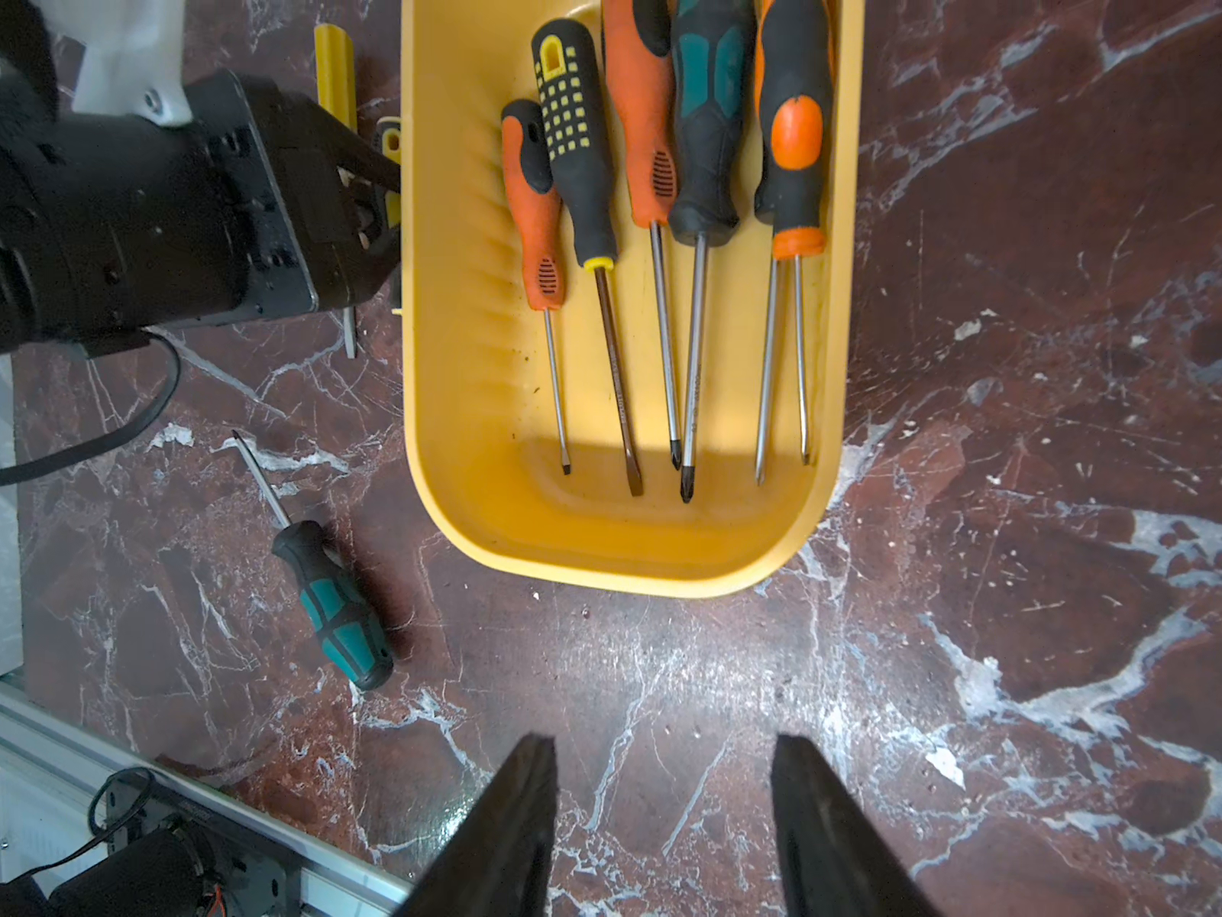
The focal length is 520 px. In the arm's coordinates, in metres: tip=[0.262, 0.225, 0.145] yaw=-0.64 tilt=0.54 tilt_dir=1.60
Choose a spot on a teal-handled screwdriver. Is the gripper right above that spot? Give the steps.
Teal-handled screwdriver: at (344, 622)
Where the gripper would land: (775, 570)
Error right in the image: about -0.227 m
Error up in the image: about -0.042 m
Image right, in the arm's axes = (cos(yaw), sin(yaw)) = (cos(-0.64), sin(-0.64)) = (0.802, -0.597)
Image up, in the arm's axes = (-sin(yaw), cos(yaw)) = (0.597, 0.802)
Move = error right * image right + error up * image up = -0.227 * (0.802, -0.597) + (-0.042) * (0.597, 0.802) = (-0.207, 0.102) m
New position = tip + move = (0.262, 0.225) + (-0.207, 0.102) = (0.055, 0.327) m
Length of the move = sqrt((-0.207)^2 + 0.102^2) = 0.231 m
Lined up (within 0.02 m)? 0.231 >= 0.02, so no
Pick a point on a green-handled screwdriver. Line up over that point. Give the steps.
Green-handled screwdriver: at (711, 157)
Where the gripper would land: (775, 570)
Error right in the image: about -0.022 m
Error up in the image: about 0.154 m
Image right, in the arm's axes = (cos(yaw), sin(yaw)) = (cos(-0.64), sin(-0.64)) = (0.802, -0.597)
Image up, in the arm's axes = (-sin(yaw), cos(yaw)) = (0.597, 0.802)
Move = error right * image right + error up * image up = -0.022 * (0.802, -0.597) + 0.154 * (0.597, 0.802) = (0.074, 0.137) m
New position = tip + move = (0.262, 0.225) + (0.074, 0.137) = (0.336, 0.362) m
Length of the move = sqrt(0.074^2 + 0.137^2) = 0.156 m
Lined up before the move (within 0.02 m)? 0.156 >= 0.02, so no
